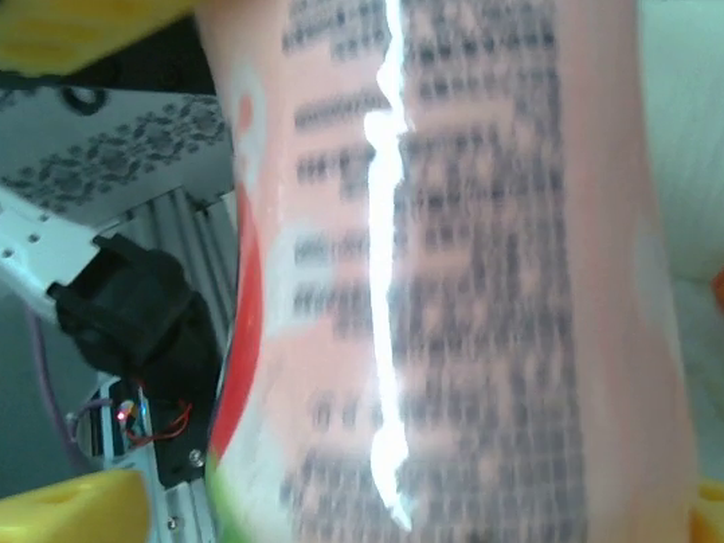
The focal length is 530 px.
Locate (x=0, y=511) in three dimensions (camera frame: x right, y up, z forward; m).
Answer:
(-0.051, -0.034, 0.075)

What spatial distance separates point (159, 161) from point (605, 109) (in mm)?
690

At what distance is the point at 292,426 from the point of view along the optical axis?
6.0cm

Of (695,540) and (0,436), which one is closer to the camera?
(695,540)

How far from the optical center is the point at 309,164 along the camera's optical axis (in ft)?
0.207

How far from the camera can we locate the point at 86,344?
373mm

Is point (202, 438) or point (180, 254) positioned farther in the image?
point (180, 254)

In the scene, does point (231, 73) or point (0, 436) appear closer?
point (231, 73)

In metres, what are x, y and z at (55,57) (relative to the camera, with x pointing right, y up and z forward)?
(-0.049, 0.034, 0.088)

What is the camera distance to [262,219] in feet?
0.219

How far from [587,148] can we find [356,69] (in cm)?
2.8

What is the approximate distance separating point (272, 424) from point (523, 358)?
3.0cm

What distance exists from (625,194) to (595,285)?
12 mm

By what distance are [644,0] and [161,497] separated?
1.525 ft

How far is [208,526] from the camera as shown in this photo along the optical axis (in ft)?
1.258

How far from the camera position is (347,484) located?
0.056m

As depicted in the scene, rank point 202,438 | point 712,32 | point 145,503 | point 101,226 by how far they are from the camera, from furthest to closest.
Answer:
point 101,226 > point 202,438 > point 712,32 > point 145,503

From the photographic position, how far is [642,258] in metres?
0.063

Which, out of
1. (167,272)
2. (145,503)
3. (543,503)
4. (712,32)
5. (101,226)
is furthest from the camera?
(101,226)

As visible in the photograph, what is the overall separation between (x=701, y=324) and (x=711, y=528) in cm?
38.3

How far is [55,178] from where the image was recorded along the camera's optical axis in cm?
64.1

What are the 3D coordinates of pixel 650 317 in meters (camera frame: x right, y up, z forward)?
(0.035, -0.006, 0.062)

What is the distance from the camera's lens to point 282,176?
6.5cm
